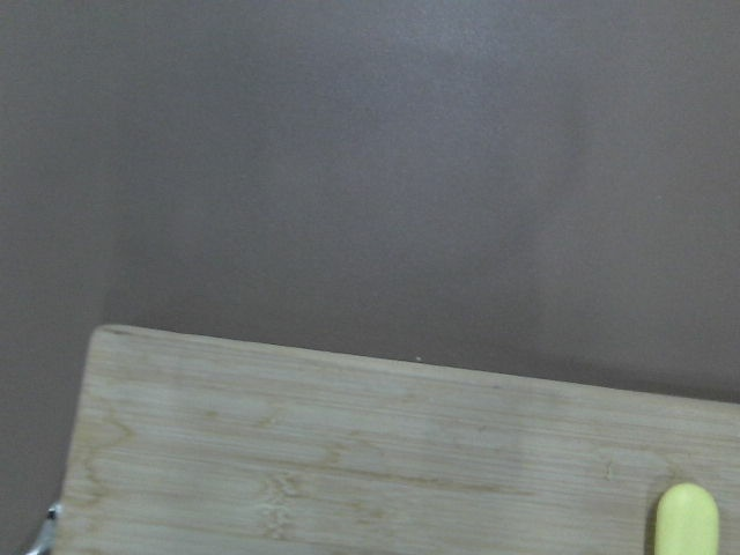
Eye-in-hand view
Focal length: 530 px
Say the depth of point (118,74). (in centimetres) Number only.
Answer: 21.3
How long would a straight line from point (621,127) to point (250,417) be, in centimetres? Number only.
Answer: 18.7
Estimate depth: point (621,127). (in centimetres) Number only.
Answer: 22.2
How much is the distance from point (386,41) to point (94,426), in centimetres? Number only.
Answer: 18.3
